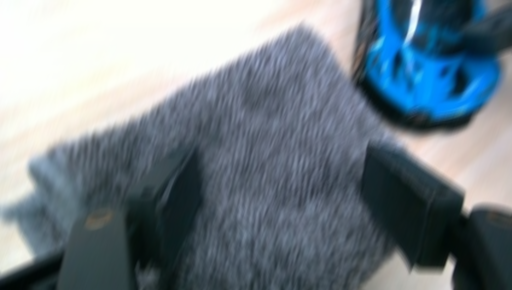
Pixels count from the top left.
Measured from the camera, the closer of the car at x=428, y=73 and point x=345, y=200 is point x=345, y=200.
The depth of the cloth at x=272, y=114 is 11.8 centimetres.
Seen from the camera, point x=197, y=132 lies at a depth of 10.9 centimetres.
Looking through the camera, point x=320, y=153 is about 10.9 centimetres away.
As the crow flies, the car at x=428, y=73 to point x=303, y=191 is 8.7 centimetres.
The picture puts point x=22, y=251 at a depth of 9.1 centimetres.
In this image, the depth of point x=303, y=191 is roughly 10.1 centimetres.
